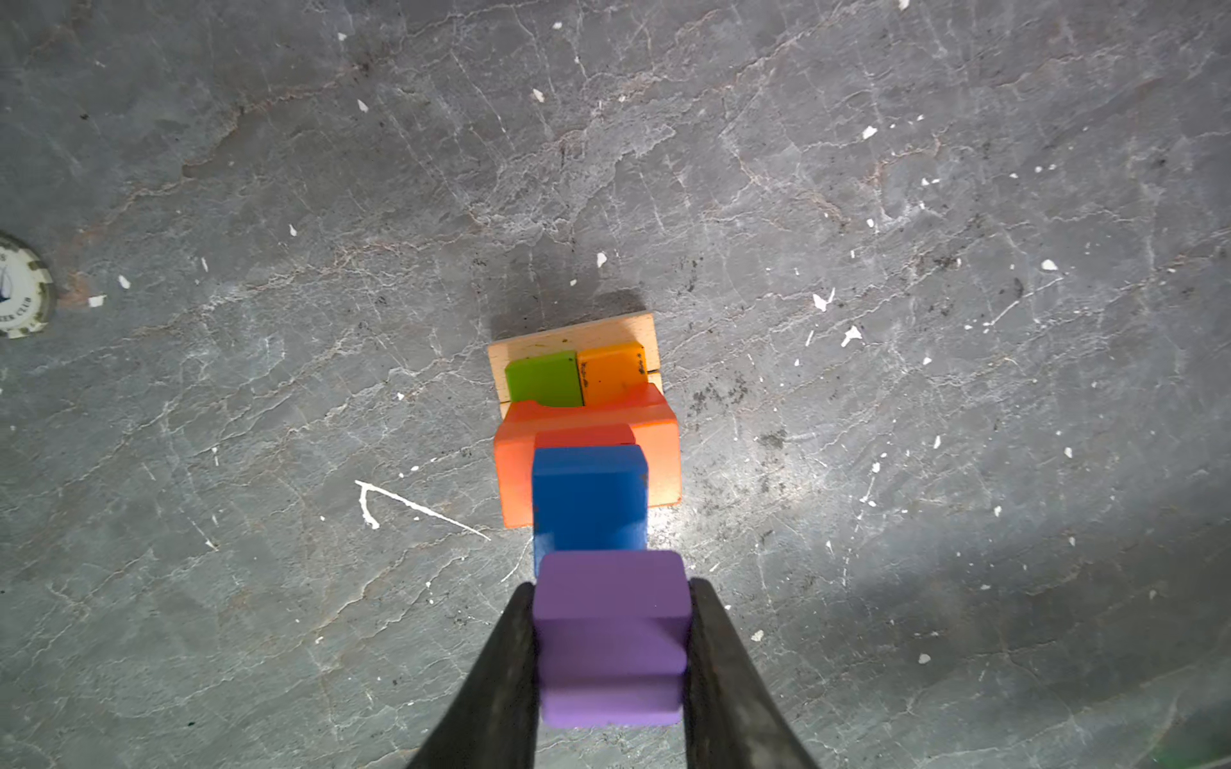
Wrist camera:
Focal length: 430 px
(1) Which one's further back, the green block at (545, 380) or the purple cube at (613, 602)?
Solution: green block
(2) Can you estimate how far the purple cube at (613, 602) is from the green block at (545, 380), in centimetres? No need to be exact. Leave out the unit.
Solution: 11
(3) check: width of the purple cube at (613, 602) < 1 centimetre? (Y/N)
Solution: N.
